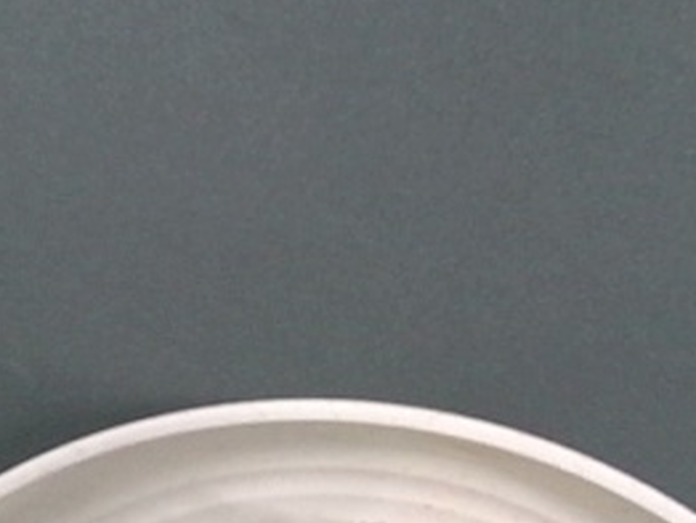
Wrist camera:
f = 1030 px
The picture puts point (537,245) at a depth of 17.3 centimeters.
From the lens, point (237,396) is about 17.7 centimeters away.
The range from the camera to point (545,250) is 17.3 centimeters.
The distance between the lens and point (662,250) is 17.1 centimeters.
